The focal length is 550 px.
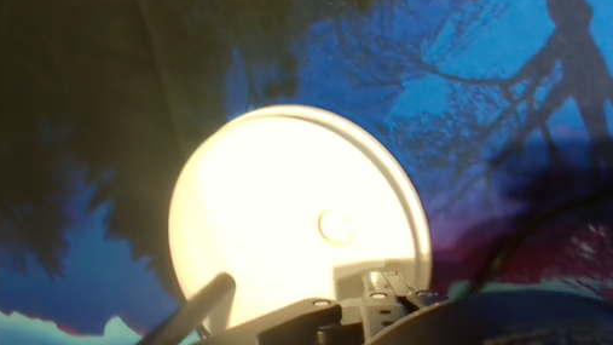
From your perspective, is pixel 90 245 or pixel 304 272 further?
pixel 90 245

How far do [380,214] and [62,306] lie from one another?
256 mm

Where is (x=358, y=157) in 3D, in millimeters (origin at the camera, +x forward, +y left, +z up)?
(254, -24, 7)

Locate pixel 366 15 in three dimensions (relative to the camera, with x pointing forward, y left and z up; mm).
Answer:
(260, -29, 75)

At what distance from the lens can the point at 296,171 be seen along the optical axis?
26.1cm

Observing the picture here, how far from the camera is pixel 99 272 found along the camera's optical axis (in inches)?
14.30

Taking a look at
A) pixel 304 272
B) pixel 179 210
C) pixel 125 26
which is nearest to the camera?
pixel 304 272

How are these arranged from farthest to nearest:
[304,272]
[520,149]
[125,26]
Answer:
[125,26] → [304,272] → [520,149]

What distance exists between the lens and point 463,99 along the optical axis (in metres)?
0.251

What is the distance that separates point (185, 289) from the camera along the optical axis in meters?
0.303

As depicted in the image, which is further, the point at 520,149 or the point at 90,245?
the point at 90,245

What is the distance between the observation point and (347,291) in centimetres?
26.1

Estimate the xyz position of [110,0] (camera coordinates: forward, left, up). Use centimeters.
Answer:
(31.6, 11.5, 10.1)

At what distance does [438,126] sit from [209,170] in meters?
0.116

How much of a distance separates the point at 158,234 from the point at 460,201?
0.182m

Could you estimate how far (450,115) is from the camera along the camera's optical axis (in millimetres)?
255

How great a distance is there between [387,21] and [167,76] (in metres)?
0.131

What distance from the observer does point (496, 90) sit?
245mm

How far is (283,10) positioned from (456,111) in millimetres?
100

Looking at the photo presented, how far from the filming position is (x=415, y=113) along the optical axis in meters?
0.261

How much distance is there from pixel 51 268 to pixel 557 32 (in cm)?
34.4

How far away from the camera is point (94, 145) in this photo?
34.3 centimetres
